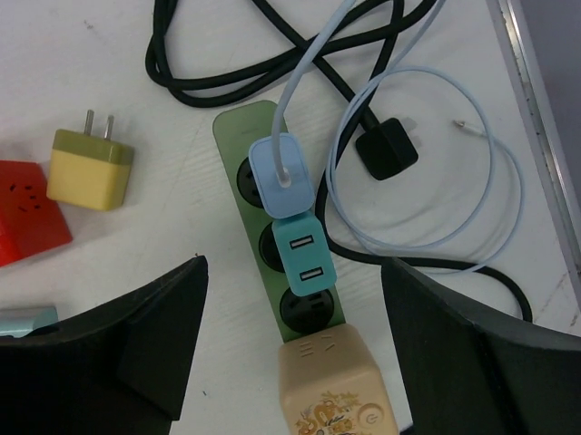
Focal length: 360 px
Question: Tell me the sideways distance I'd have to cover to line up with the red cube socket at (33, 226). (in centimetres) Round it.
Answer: Just about 16 centimetres to the left.

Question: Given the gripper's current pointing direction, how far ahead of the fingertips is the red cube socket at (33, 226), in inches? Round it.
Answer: Around 2 inches forward.

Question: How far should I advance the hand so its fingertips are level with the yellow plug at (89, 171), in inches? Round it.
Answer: 3 inches forward.

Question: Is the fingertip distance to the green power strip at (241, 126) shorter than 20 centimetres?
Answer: Yep

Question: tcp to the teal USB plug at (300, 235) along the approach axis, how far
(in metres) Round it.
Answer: The teal USB plug at (300, 235): 0.03 metres.

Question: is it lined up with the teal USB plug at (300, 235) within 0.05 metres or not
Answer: Yep

